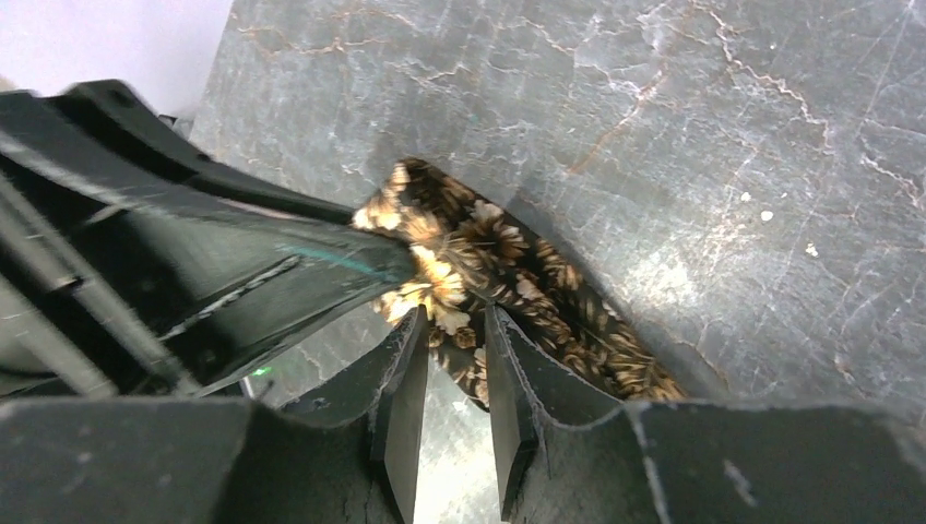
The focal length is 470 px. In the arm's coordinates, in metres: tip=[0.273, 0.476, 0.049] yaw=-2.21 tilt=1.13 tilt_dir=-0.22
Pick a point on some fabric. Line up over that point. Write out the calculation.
Fabric: pixel (487, 262)
Where the gripper would land: (456, 316)
Error right in the image ~ 0.009 m
Error up in the image ~ 0.017 m
Image right, in the arm's axes = (cos(yaw), sin(yaw)) = (cos(-2.21), sin(-2.21)) = (-0.597, -0.803)
Image up, in the arm's axes = (-sin(yaw), cos(yaw)) = (0.803, -0.597)
Move = error right * image right + error up * image up = 0.009 * (-0.597, -0.803) + 0.017 * (0.803, -0.597) = (0.008, -0.017) m
Target = tip + move = (0.273, 0.476) + (0.008, -0.017) = (0.281, 0.459) m
Length of the move = sqrt(0.008**2 + (-0.017)**2) = 0.019 m
Lined up already (within 0.02 m)? 0.019 < 0.02, so yes
